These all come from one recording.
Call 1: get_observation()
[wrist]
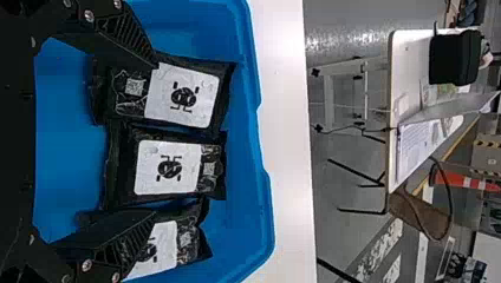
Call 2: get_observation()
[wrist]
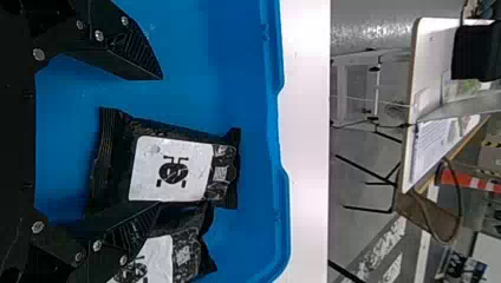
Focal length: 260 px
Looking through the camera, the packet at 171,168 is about twenty-one centimetres away.
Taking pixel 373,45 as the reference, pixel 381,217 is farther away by seventy-nine centimetres.
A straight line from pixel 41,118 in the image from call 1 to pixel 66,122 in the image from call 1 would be two centimetres long.
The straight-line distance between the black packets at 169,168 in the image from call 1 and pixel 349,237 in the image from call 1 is two hundred fifty-nine centimetres.
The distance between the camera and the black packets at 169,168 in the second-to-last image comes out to twenty-seven centimetres.
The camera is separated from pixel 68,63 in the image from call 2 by eighteen centimetres.
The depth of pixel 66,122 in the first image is twenty-three centimetres.
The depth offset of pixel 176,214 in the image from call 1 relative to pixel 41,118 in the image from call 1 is five centimetres.
